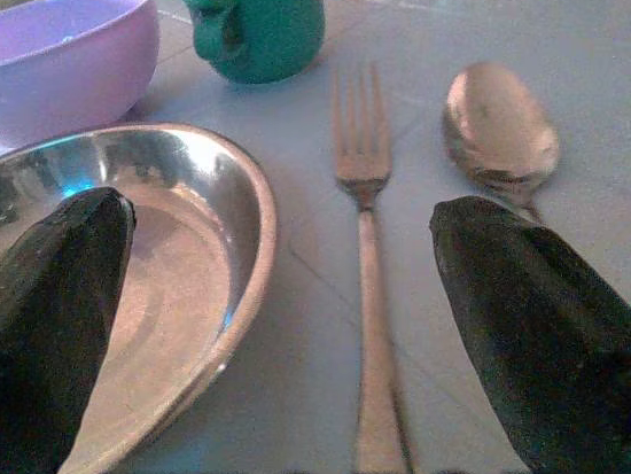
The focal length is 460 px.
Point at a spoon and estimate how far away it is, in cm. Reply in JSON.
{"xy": [500, 129], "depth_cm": 16.8}
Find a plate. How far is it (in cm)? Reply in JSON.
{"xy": [173, 237], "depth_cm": 17.4}
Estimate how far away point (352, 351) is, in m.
0.13
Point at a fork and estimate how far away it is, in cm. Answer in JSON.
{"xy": [361, 176], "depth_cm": 18.2}
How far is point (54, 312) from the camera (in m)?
0.07
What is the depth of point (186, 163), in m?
0.18
